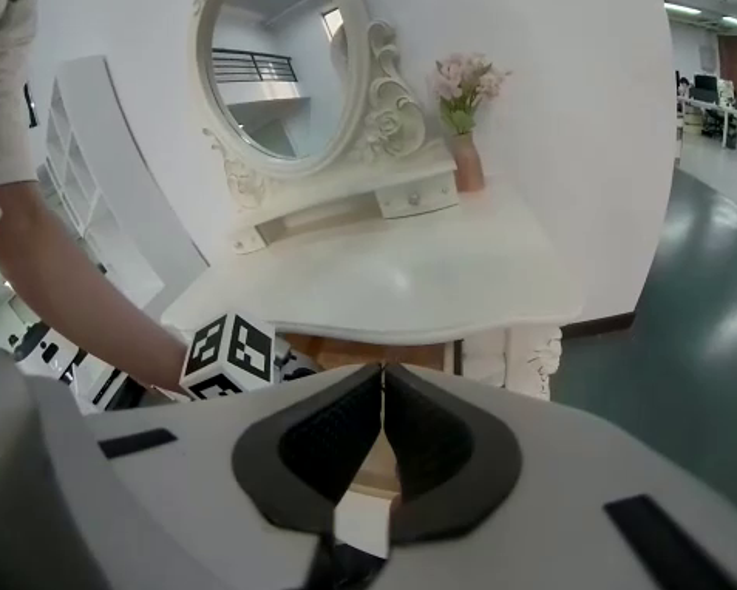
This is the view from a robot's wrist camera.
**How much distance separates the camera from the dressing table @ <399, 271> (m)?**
0.362 m.

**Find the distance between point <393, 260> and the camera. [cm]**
39.0 cm.

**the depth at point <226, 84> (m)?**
0.462 m.

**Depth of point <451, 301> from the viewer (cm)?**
27.6 cm.

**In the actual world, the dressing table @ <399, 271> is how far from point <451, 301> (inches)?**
4.4 in.

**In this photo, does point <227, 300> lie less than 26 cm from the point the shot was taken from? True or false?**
False.

